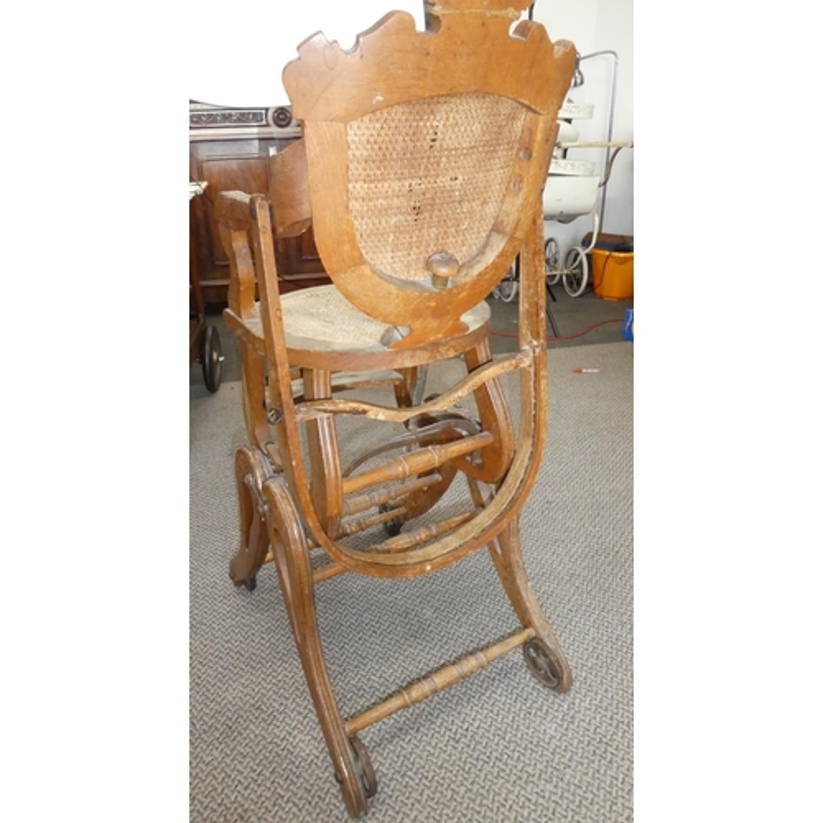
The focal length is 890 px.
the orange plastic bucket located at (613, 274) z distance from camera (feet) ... 13.1
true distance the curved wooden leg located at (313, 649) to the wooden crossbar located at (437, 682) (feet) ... 0.7
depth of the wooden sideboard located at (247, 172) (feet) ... 11.1
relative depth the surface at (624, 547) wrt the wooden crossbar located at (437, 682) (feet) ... 1.6
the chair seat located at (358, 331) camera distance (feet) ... 4.3
